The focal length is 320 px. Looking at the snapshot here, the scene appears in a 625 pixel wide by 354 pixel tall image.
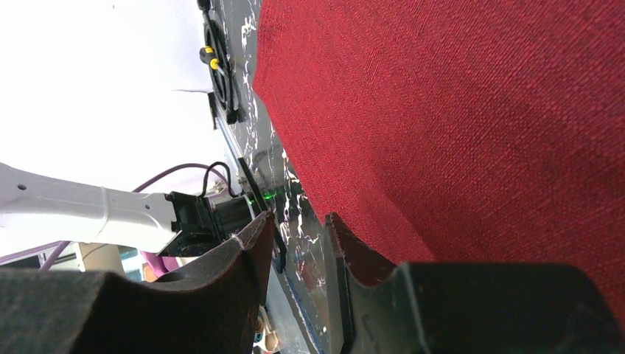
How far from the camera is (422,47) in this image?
0.11 m

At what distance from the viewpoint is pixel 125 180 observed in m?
0.70

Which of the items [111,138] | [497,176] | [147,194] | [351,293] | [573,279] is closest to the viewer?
[573,279]

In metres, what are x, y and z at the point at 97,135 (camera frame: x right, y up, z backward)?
(-0.411, 0.086, -0.604)

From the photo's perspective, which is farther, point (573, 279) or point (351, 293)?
point (351, 293)

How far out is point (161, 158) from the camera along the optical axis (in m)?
0.70

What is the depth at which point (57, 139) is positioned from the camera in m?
0.58

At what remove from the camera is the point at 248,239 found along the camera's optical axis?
0.349 ft

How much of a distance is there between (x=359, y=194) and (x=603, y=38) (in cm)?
12.4

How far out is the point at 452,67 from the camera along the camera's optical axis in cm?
10.4

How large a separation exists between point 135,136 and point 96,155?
8.5cm

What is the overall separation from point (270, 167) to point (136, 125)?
1.299ft

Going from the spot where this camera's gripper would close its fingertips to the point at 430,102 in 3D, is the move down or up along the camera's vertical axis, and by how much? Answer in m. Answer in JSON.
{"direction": "up", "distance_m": 0.046}

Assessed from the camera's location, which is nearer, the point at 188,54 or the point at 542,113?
the point at 542,113

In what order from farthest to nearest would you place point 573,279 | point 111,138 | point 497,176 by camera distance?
point 111,138 → point 497,176 → point 573,279

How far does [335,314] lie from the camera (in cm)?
10.1

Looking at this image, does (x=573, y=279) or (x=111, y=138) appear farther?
(x=111, y=138)

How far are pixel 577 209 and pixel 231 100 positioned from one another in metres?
0.44

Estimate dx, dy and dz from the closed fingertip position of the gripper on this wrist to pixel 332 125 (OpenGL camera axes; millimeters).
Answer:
(19, 51, -45)

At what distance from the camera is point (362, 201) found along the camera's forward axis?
0.584 ft

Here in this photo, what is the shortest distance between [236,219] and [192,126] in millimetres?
310

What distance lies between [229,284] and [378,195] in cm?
10.4

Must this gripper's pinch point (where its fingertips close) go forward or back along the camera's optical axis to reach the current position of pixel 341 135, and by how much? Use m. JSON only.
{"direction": "forward", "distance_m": 0.036}

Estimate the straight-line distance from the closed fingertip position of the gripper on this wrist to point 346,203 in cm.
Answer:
5.6

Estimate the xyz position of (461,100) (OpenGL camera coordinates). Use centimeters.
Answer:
(4.9, 2.6, -10.4)

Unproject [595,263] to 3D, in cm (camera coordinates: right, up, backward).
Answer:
(7.1, -2.1, -8.0)

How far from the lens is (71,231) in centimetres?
33.3
